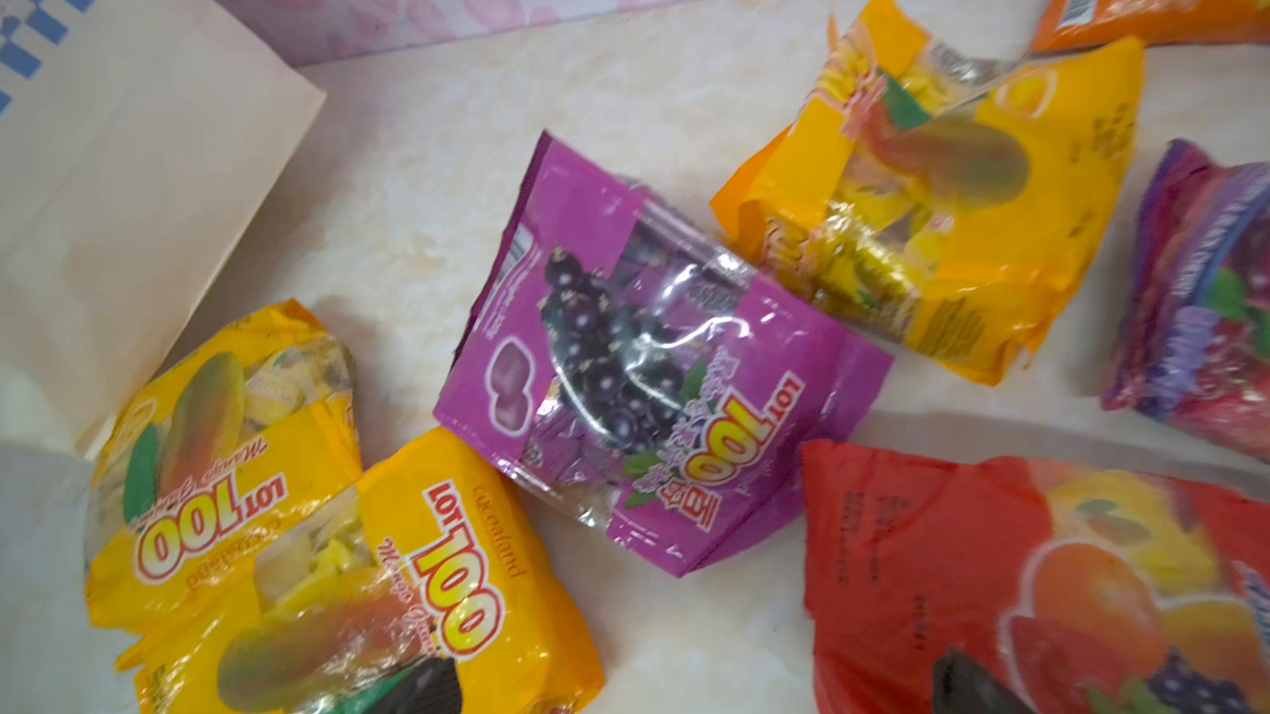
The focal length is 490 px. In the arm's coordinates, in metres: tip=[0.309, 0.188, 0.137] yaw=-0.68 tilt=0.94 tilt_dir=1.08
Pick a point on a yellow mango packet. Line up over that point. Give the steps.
Yellow mango packet: pixel (926, 205)
Spot straight below the gripper: (764, 668)
Gap right in the picture ≈ 0.084 m
Gap up in the picture ≈ 0.160 m
Picture right, in the arm's axes = (cos(yaw), sin(yaw)) = (cos(-0.68), sin(-0.68)) = (0.778, -0.629)
Picture up, in the arm's axes = (-sin(yaw), cos(yaw)) = (0.629, 0.778)
Move = gap right * picture right + gap up * picture up = 0.084 * (0.778, -0.629) + 0.160 * (0.629, 0.778) = (0.166, 0.072) m
Goal = tip + move = (0.309, 0.188) + (0.166, 0.072) = (0.475, 0.260) m
Distance to move = sqrt(0.166^2 + 0.072^2) = 0.181 m
Already lined up (within 0.02 m)? 0.181 >= 0.02, so no
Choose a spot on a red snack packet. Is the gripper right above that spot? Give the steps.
Red snack packet: pixel (1173, 613)
Spot straight below the gripper: (764, 668)
Gap right in the picture ≈ 0.122 m
Gap up in the picture ≈ 0.014 m
Picture right, in the arm's axes = (cos(yaw), sin(yaw)) = (cos(-0.68), sin(-0.68)) = (0.778, -0.629)
Picture up, in the arm's axes = (-sin(yaw), cos(yaw)) = (0.629, 0.778)
Move = gap right * picture right + gap up * picture up = 0.122 * (0.778, -0.629) + 0.014 * (0.629, 0.778) = (0.104, -0.066) m
Goal = tip + move = (0.309, 0.188) + (0.104, -0.066) = (0.413, 0.122) m
Distance to move = sqrt(0.104^2 + (-0.066)^2) = 0.123 m
Lined up (within 0.02 m)? 0.123 >= 0.02, so no
